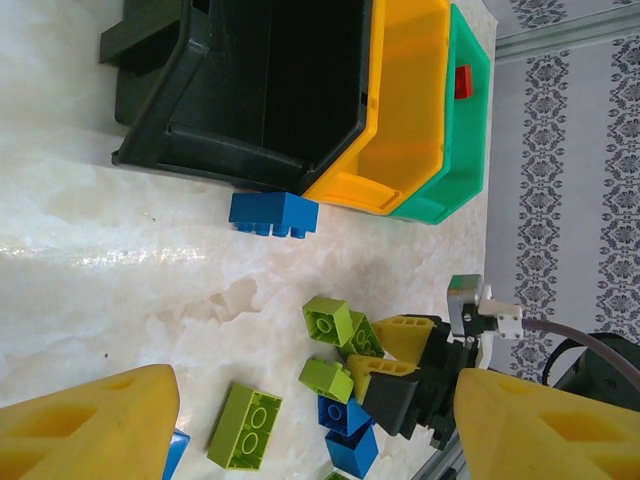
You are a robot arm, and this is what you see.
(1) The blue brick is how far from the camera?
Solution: 23.2 cm.
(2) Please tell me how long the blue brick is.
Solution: 5.6 cm.
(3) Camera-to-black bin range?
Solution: 15.8 cm.
